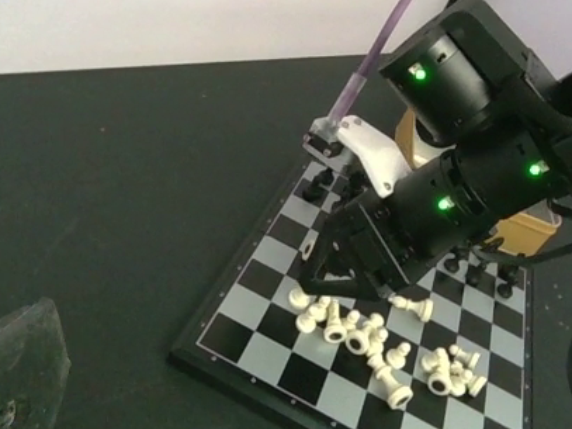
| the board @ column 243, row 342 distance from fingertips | 33cm |
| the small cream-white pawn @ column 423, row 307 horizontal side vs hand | right |
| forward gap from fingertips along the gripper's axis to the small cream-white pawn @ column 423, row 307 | 30cm |
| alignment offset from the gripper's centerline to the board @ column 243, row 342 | 6cm to the left and 23cm down |
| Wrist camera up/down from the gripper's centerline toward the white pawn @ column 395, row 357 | down |
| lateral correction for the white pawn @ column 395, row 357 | 6cm to the right |
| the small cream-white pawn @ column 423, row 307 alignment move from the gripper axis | 9cm to the right and 25cm down |
